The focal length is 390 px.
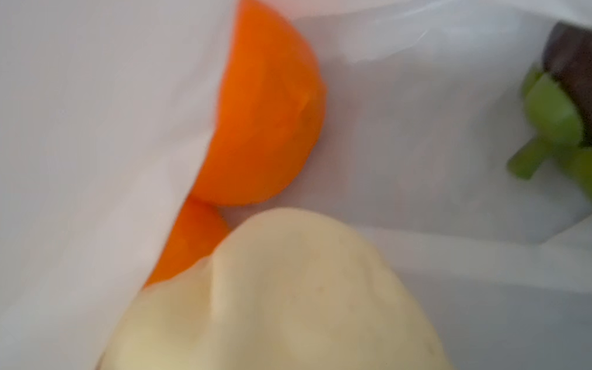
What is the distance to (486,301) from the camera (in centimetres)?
13.5

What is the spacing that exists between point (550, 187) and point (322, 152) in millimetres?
81

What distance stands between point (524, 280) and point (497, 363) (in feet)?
0.088

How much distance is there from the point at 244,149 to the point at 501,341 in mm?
104

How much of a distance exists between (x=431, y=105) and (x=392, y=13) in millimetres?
40

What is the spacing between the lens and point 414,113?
0.150 metres

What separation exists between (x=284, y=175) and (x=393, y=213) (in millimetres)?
43

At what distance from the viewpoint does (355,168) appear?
155mm

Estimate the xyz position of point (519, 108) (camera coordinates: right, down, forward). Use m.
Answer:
(0.079, -0.025, 0.138)

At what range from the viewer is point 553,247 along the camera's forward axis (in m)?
0.130

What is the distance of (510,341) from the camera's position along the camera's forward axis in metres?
0.131

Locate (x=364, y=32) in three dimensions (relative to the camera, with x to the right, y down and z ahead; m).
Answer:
(0.028, -0.059, 0.160)

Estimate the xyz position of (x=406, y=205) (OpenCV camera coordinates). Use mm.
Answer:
(41, 7, 147)

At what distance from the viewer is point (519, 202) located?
135mm

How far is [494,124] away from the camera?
0.459 ft

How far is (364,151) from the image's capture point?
155mm

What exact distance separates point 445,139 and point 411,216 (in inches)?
1.15

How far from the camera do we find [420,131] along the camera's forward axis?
0.487 feet
